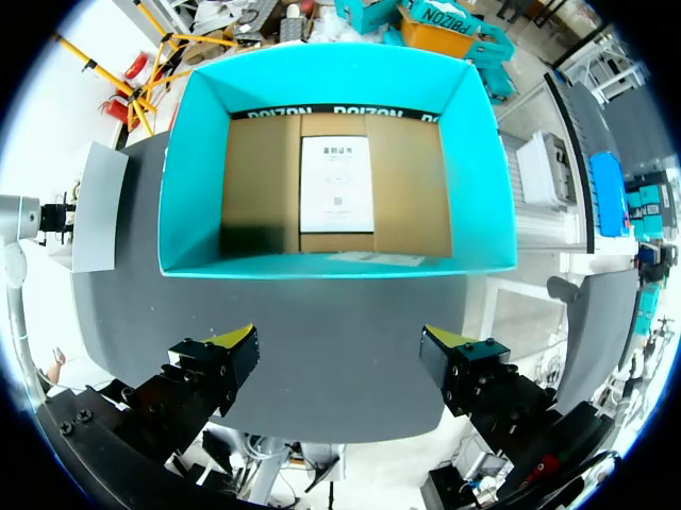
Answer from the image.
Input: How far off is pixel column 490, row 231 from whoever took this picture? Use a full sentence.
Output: The z-distance from the camera to pixel column 490, row 231 is 9.4 inches.
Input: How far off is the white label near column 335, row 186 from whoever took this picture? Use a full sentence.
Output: The z-distance from the camera to the white label near column 335, row 186 is 13.7 inches.
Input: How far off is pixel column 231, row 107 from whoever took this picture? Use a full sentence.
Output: The z-distance from the camera to pixel column 231, row 107 is 11.8 inches.
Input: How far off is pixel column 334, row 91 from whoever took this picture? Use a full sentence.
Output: The z-distance from the camera to pixel column 334, row 91 is 11.3 inches.
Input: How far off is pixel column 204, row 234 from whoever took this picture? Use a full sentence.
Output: The z-distance from the camera to pixel column 204, row 234 is 11.5 inches.
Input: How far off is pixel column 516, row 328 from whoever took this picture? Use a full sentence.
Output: The z-distance from the camera to pixel column 516, row 328 is 29.8 inches.
